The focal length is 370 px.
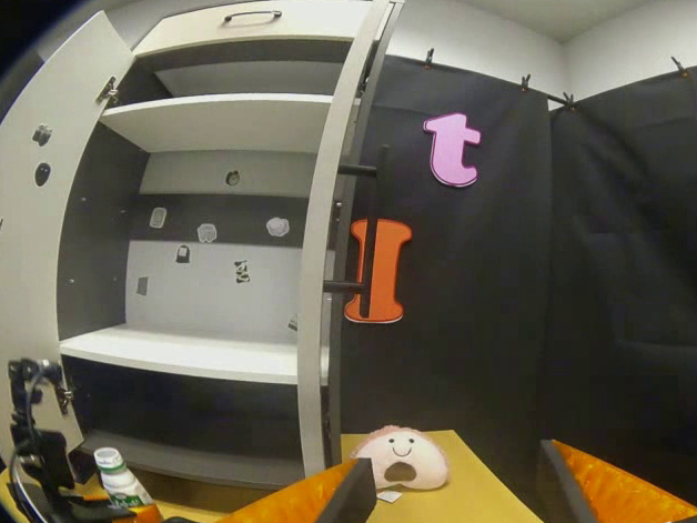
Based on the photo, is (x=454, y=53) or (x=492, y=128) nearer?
(x=492, y=128)

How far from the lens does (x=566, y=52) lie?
167.2cm

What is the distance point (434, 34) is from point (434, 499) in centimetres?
208.5

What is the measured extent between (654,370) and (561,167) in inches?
36.30

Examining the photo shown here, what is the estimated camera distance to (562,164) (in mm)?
1156

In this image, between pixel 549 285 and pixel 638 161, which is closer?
pixel 638 161

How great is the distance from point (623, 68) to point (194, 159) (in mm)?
1996

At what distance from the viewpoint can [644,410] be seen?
25.93 inches

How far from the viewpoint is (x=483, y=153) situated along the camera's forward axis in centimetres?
117.9

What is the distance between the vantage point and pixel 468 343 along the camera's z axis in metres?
1.071

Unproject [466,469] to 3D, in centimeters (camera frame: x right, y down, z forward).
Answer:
(27.2, 60.5, 73.0)

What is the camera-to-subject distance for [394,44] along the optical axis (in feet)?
4.464

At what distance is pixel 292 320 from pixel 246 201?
0.347 metres

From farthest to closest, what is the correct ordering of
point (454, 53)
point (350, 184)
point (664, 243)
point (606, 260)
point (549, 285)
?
point (454, 53), point (549, 285), point (606, 260), point (664, 243), point (350, 184)

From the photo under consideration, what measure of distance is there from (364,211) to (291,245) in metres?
0.303

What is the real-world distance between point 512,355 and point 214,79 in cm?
129.3

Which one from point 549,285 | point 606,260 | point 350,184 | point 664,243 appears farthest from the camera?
point 549,285

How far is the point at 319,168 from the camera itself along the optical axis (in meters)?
0.255

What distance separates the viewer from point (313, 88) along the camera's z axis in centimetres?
76.9

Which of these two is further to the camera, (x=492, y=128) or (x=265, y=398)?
(x=492, y=128)

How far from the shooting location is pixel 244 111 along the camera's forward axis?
597 mm

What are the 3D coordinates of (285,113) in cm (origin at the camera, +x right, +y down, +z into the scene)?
(-13.4, -31.1, 61.3)

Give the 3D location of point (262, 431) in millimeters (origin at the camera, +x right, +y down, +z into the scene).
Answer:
(-215, 407, 693)
